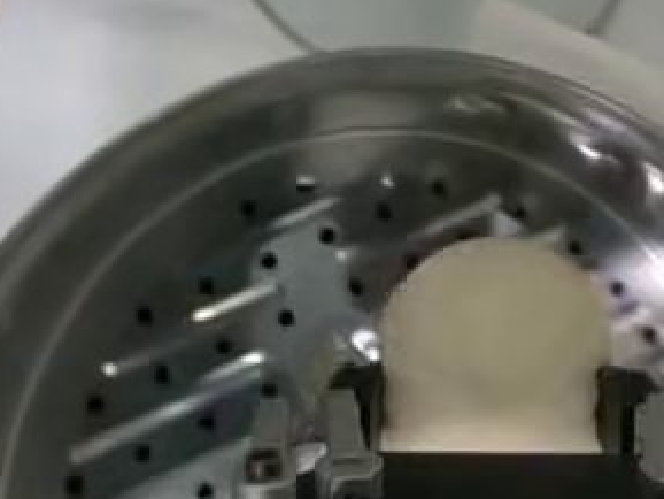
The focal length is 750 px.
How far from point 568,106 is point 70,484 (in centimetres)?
22.3

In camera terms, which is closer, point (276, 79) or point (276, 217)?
point (276, 79)

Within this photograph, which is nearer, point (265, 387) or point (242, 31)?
point (265, 387)

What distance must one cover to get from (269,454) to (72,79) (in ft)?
1.20

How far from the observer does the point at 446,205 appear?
0.30 m

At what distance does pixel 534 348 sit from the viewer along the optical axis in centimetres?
21.2

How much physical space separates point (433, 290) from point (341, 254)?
0.07 m

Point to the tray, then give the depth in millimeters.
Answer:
(217,352), 295 millimeters

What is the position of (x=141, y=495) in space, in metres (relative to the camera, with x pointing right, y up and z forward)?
(-0.066, -0.087, 0.287)

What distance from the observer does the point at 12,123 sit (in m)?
0.46

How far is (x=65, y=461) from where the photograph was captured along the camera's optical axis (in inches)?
11.38

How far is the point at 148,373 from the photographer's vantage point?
293mm

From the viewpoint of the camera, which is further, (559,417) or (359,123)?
(359,123)

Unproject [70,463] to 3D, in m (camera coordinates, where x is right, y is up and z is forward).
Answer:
(-0.091, -0.075, 0.289)

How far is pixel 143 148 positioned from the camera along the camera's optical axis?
0.23 meters

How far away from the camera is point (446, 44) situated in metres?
0.47

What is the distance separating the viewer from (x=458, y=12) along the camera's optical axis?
1.543 ft

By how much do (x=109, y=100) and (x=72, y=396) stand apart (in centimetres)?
22.7
